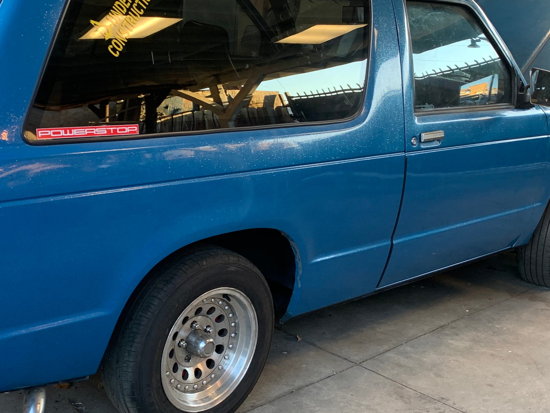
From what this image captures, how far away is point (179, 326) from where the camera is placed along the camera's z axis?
3.08 m

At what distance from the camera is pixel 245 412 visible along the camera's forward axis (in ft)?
11.7

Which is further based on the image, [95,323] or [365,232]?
[365,232]

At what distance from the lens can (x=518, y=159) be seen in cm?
464

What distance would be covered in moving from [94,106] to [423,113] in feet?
6.21

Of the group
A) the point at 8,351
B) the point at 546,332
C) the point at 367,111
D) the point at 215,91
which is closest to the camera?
the point at 8,351

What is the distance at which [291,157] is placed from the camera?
3229 mm

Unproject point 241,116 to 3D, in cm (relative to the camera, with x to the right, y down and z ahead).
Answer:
(-14, -36, 310)

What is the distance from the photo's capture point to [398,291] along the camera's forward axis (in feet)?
17.5

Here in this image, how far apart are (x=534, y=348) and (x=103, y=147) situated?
3.07 meters

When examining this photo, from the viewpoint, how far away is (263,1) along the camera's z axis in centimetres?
320

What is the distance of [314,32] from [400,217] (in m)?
1.05

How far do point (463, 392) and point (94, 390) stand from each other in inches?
72.8

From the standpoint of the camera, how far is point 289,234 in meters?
3.33

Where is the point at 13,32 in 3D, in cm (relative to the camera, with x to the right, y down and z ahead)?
(-82, -55, 239)

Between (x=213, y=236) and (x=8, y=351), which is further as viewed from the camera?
(x=213, y=236)

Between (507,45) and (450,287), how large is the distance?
1.85 metres

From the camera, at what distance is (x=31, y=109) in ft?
7.97

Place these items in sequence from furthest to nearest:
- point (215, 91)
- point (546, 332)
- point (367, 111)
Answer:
point (546, 332) → point (367, 111) → point (215, 91)

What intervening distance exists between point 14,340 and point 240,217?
3.30 ft

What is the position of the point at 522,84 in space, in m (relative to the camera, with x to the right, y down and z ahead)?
(1.45, -0.72, 4.67)

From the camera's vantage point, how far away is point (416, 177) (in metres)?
3.88

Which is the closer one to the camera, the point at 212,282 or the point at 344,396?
the point at 212,282
